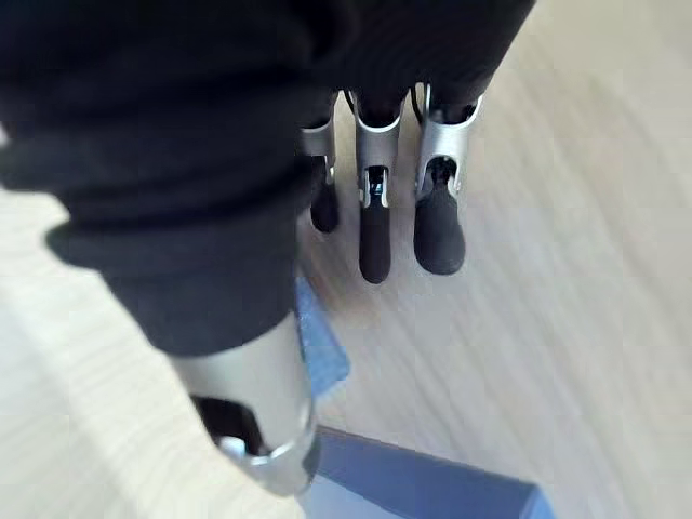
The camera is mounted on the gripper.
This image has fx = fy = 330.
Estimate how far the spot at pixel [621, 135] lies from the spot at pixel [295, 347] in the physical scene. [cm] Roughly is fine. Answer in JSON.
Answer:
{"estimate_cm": 11}
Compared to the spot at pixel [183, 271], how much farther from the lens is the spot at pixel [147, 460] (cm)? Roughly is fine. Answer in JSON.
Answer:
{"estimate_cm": 20}
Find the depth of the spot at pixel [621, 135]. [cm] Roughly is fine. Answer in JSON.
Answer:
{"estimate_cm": 10}
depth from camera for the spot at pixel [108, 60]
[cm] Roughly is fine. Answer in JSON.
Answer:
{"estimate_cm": 3}
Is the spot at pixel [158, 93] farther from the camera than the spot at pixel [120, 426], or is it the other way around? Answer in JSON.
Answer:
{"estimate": "spot at pixel [120, 426]"}
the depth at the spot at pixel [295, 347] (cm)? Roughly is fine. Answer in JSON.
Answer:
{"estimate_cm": 6}
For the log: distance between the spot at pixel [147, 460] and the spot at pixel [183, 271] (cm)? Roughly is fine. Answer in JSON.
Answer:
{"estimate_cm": 27}
